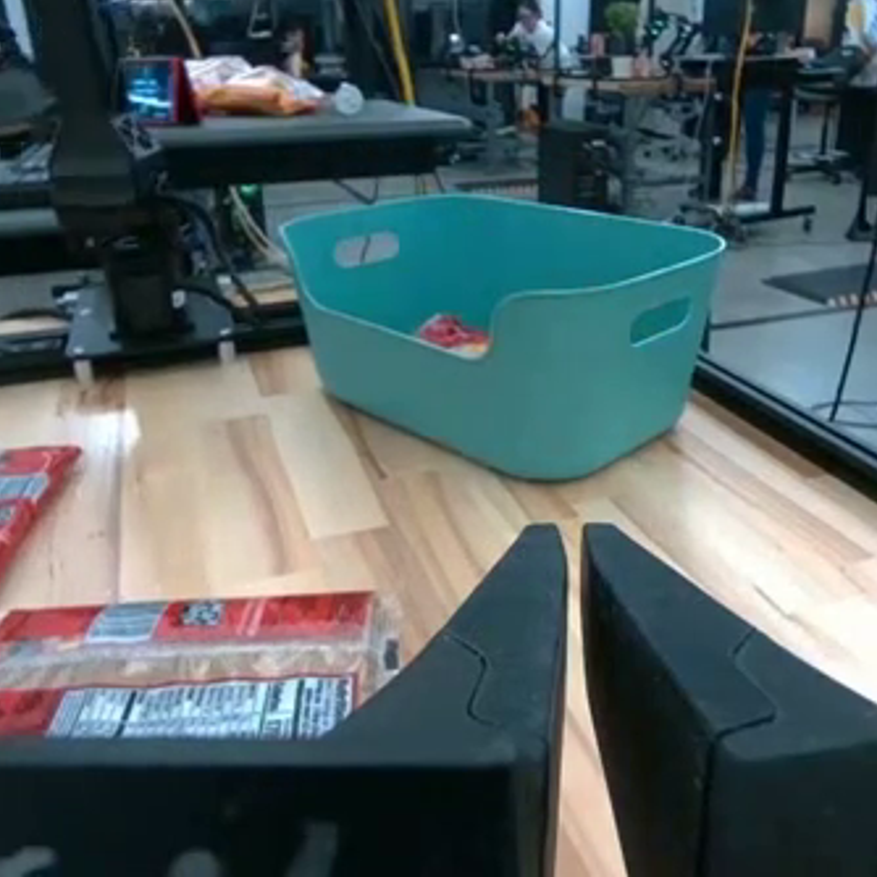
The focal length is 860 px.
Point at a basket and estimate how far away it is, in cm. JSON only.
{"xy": [505, 326], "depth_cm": 45.3}
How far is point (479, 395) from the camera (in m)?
0.49
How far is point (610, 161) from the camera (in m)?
4.07
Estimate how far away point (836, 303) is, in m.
3.48
